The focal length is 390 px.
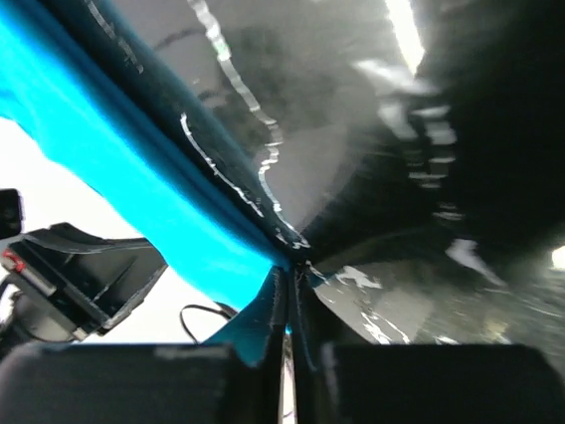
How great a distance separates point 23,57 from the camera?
113 millimetres

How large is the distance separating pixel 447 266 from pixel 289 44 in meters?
0.05

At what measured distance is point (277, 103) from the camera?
68 mm

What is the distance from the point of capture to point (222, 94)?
7.8cm

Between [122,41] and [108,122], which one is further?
[108,122]

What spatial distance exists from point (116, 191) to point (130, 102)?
2.22 inches

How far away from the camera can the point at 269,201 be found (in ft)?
0.36

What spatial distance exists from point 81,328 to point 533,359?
33.1 centimetres

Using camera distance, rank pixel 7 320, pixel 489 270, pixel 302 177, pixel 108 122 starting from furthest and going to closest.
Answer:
pixel 7 320 → pixel 108 122 → pixel 302 177 → pixel 489 270

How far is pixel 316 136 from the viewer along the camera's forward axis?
0.223ft

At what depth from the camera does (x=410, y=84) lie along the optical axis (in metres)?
0.05

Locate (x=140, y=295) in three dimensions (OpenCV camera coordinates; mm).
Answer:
(-119, 70, 326)

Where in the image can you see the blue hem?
(168, 220)

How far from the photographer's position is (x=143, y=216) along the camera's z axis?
0.17 metres

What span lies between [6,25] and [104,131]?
0.113 ft

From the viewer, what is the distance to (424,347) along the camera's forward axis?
0.110ft

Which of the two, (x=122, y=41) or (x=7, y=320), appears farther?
(x=7, y=320)

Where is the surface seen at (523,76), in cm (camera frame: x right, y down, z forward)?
(2.3, -1.3, 3.6)
